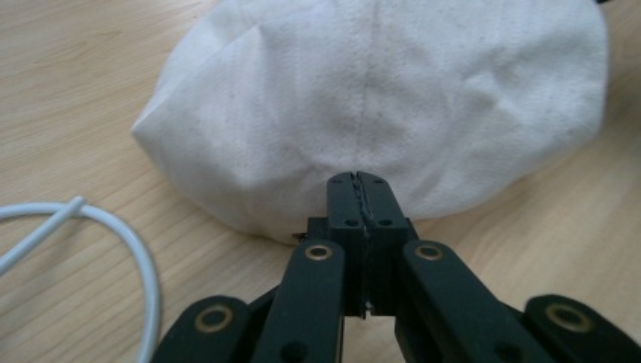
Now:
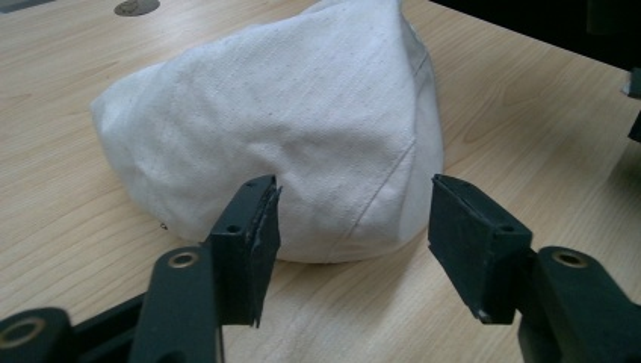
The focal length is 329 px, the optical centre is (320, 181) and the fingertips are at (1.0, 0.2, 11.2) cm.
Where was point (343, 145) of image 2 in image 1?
[552, 53]
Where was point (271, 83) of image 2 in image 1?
[465, 5]
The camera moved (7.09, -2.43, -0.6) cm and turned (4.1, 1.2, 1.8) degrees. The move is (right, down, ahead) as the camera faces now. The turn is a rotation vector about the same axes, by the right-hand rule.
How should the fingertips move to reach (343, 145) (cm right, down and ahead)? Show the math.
Same point in image 1: (552, 53)
Lens distortion: small
Without the rotation = (552, 53) rotated by (-4.1, -1.2, -1.8) degrees = (533, 74)
Disparity in x = 533 − 343 = 190 px
Pixels from centre = 533 − 320 = 213 px
Depth = (focal length × move right − pixels from centre × move ahead) ÷ disparity = (329 × 7.09 − 213 × (-0.6)) ÷ 190 = (2332.61 − (-127.8)) ÷ 190 = 2460.41 ÷ 190 = 12.9 cm
Right of the camera = (x − centre x) × depth ÷ focal length = (343 − 320) × 12.9 ÷ 329 = 0.9 cm
Down from the camera = (y − centre y) × depth ÷ focal length = (145 − 181) × 12.9 ÷ 329 = -1.4 cm
Offset = (right, down, depth) − fingertips = (0.9, -1.4, 12.9) − (1.0, 0.2, 11.2) = (-0.1, -1.6, 1.7) cm
Between the fingers? no
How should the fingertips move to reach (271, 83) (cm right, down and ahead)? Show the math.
Same point in image 1: (465, 5)
Lens distortion: small
Without the rotation = (465, 5) rotated by (-4.1, -1.2, -1.8) degrees = (447, 31)
Disparity in x = 447 − 271 = 176 px
Pixels from centre = 447 − 320 = 127 px
Depth = (focal length × move right − pixels from centre × move ahead) ÷ disparity = (329 × 7.09 − 127 × (-0.6)) ÷ 176 = (2332.61 − (-76.2)) ÷ 176 = 2408.81 ÷ 176 = 13.7 cm
Right of the camera = (x − centre x) × depth ÷ focal length = (271 − 320) × 13.7 ÷ 329 = -2.0 cm
Down from the camera = (y − centre y) × depth ÷ focal length = (83 − 181) × 13.7 ÷ 329 = -4.1 cm
Offset = (right, down, depth) − fingertips = (-2.0, -4.1, 13.7) − (1.0, 0.2, 11.2) = (-3.0, -4.3, 2.5) cm
Between the fingers? no
